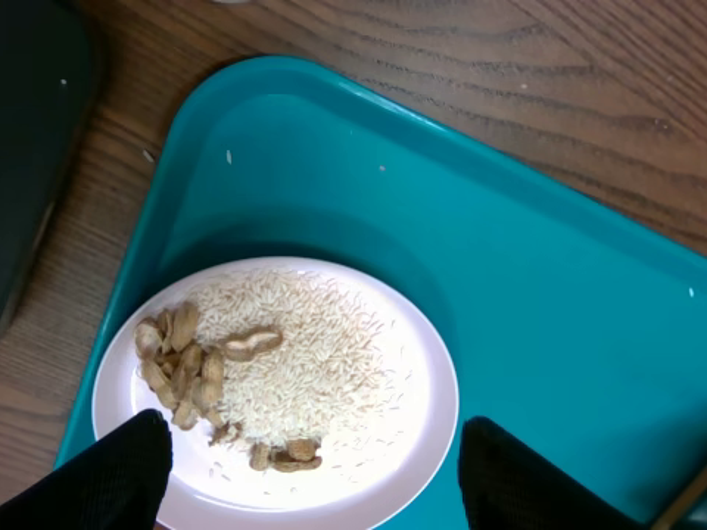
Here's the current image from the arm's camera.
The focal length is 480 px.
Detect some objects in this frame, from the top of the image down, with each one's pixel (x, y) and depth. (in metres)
peanut: [184, 323], 0.227 m
peanut: [148, 337], 0.229 m
peanut: [243, 348], 0.229 m
peanut: [156, 380], 0.229 m
peanut: [301, 449], 0.254 m
peanut: [259, 454], 0.257 m
white oval plate: [217, 486], 0.277 m

